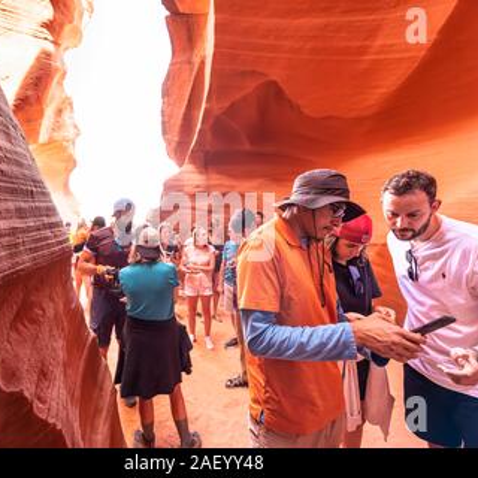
Of the spot at (x=418, y=211) and the smartphone in hand at (x=435, y=324), the one with the larger depth is the spot at (x=418, y=211).
Of the person in blue shirt at (x=153, y=341) and the man wearing bucket hat at (x=303, y=318), the one with the larger depth is the person in blue shirt.
In camera coordinates, the spot at (x=462, y=284) has a depth of 1.72 metres.
The z-distance from the camera to the orange t-shirt at (x=292, y=306) is 1.58 metres.
Judging by eye, the spot at (x=302, y=281) is 1.59 metres from the camera.
The spot at (x=254, y=318) has a depth from the camera of 1.53 metres.
